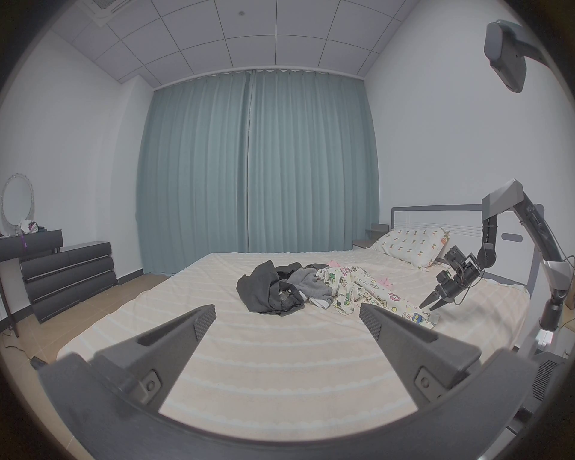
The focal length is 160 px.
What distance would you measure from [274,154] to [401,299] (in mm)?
1788

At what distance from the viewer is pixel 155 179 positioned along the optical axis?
162.6cm

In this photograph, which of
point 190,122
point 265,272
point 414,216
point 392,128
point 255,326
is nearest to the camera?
point 255,326

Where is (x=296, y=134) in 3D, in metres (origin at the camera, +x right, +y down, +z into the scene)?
(0.123, -1.159, 1.705)

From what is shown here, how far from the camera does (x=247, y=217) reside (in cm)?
174.6

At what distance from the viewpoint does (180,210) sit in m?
1.691

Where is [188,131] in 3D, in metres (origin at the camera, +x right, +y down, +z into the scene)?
(-1.273, -1.279, 1.601)

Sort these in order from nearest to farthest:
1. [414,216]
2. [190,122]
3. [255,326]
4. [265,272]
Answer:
[255,326], [265,272], [414,216], [190,122]

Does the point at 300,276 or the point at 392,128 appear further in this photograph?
the point at 392,128

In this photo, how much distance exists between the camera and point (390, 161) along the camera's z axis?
152.8 centimetres

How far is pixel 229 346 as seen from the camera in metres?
0.356

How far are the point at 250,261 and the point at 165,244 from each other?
1.389m

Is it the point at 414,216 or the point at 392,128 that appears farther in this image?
the point at 392,128

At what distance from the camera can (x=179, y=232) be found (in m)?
1.713

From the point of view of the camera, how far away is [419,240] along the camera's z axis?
100.8cm

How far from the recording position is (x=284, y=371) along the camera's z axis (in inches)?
11.16

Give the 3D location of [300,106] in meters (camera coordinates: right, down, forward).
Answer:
(0.181, -1.587, 1.673)

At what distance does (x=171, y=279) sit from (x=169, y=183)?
1.490 meters

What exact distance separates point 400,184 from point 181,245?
2670 millimetres

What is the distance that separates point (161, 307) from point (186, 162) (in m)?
1.795

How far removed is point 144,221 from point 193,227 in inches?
32.46

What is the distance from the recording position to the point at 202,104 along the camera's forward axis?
62.08 inches

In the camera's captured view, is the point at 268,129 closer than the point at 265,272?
No
